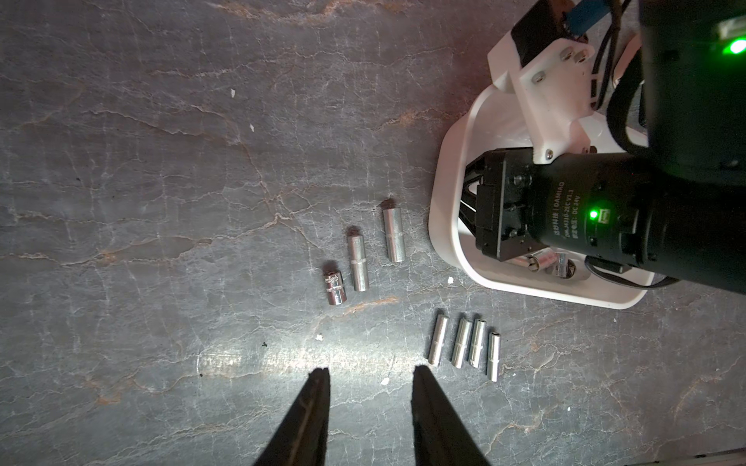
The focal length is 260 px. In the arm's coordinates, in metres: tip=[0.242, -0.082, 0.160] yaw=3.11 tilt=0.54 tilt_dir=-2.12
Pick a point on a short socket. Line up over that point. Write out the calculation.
Short socket: at (335, 287)
Going straight down, the gripper lands at: (324, 289)
Error right in the image ≈ 0.009 m
Error up in the image ≈ 0.003 m
Image right, in the arm's axes = (cos(yaw), sin(yaw)) = (cos(3.11), sin(3.11)) = (-1.000, 0.032)
Image up, in the arm's axes = (-sin(yaw), cos(yaw)) = (-0.032, -1.000)
Move = error right × image right + error up × image up = 0.009 × (-1.000, 0.032) + 0.003 × (-0.032, -1.000) = (-0.009, -0.003) m
Target = tip + move = (0.242, -0.082) + (-0.009, -0.003) = (0.233, -0.085) m
Distance to move = √((-0.009)² + (-0.003)²) = 0.009 m
Lined up to begin with (within 0.02 m)? 0.009 < 0.02, so yes
